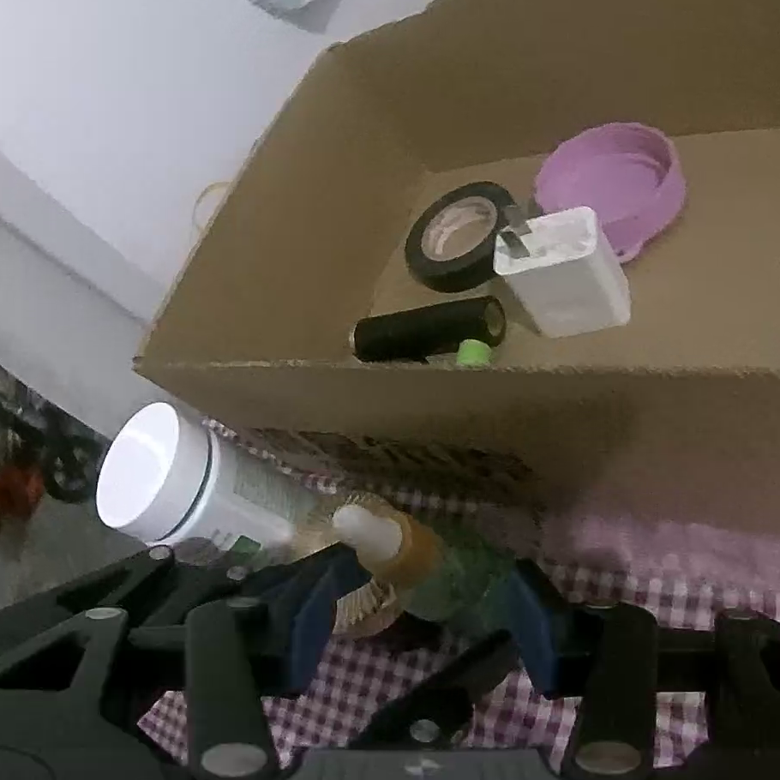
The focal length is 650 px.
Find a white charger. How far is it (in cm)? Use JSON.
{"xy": [557, 261], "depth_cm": 23.0}
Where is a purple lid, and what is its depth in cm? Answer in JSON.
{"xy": [624, 171], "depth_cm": 28.4}
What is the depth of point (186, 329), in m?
0.263
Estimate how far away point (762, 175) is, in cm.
25.3
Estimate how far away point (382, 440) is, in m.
0.222
